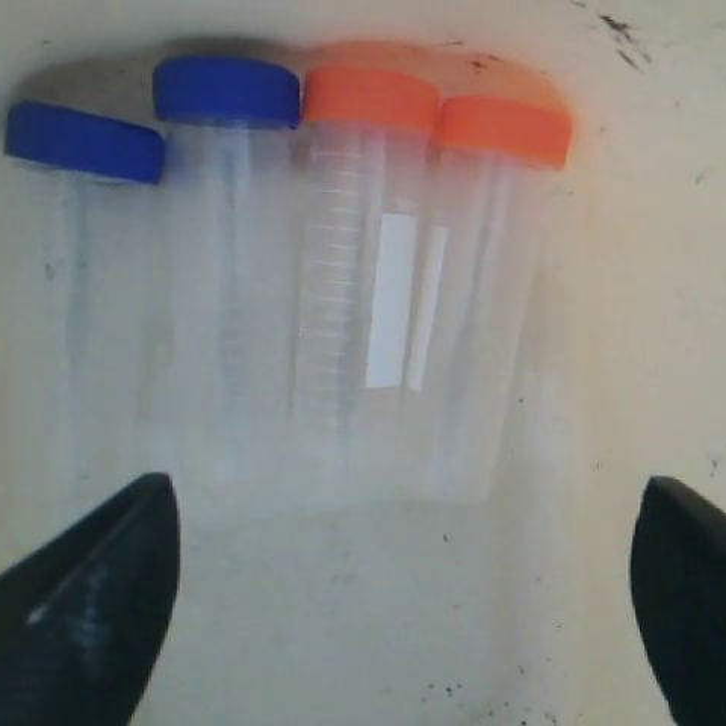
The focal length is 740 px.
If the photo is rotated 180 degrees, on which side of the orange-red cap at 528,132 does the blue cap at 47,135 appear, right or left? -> right
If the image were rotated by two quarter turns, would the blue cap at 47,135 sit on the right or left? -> right
